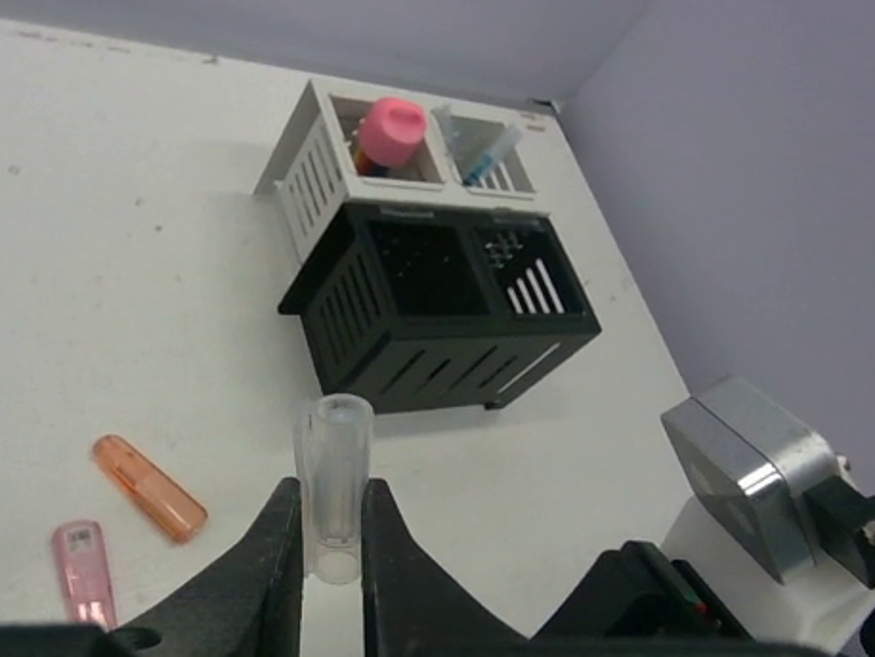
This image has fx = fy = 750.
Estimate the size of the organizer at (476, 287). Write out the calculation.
Physical span ~ 24.1 cm
Edges: (281, 302), (596, 318)
Span in the image = sqrt((596 - 281)**2 + (318 - 302)**2) = 315 px
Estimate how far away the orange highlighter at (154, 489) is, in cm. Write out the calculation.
Physical span ~ 8.6 cm
Edges: (103, 438), (197, 532)
Span in the image = sqrt((197 - 103)**2 + (532 - 438)**2) = 133 px
Depth = focal length * physical span / span in the image = 750 * 8.6 / 133 = 48.5 cm
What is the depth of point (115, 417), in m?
0.49
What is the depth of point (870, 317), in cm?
68.4
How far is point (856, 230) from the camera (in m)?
0.69
